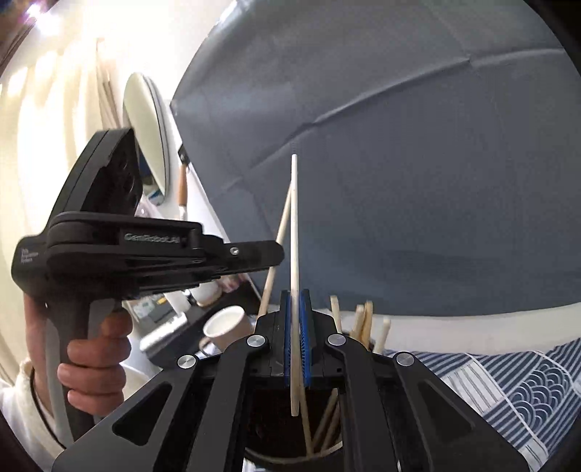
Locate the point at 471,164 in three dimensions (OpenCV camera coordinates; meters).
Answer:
(0.181, -0.077, 0.158)

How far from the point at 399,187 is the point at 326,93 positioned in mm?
140

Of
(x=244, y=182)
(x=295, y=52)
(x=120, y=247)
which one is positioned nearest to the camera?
(x=120, y=247)

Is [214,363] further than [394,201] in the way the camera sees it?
No

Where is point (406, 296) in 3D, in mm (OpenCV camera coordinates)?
(171, 81, 291)

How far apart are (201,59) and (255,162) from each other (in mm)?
271

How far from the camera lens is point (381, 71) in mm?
168

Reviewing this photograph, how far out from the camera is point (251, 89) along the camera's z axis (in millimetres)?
288

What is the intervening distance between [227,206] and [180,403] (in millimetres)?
484

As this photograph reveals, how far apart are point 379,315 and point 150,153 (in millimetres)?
1262

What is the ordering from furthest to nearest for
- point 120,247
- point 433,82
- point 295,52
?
point 295,52, point 433,82, point 120,247

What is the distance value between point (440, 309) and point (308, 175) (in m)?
0.27

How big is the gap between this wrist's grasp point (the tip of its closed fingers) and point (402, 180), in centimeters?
18.8

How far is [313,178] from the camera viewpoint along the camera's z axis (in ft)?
0.99

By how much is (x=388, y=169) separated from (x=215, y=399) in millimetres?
254

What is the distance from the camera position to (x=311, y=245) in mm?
372

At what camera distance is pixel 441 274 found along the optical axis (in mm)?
238

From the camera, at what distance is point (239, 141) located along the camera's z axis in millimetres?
362

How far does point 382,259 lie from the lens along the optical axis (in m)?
0.29

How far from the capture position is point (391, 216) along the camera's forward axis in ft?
0.83

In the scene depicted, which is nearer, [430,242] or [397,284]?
[430,242]

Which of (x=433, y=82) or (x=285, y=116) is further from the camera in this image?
(x=285, y=116)

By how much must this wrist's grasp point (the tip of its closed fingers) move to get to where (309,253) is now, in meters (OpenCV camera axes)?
(0.033, -0.017, 0.256)

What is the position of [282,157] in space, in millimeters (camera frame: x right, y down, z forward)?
(-11, -126, 319)

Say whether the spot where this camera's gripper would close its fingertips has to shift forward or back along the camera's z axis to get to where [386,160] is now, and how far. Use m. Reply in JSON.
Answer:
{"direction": "forward", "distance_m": 0.093}

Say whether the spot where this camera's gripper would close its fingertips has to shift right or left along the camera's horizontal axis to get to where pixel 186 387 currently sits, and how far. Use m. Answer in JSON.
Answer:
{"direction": "left", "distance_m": 0.032}

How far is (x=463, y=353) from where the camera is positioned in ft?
0.63
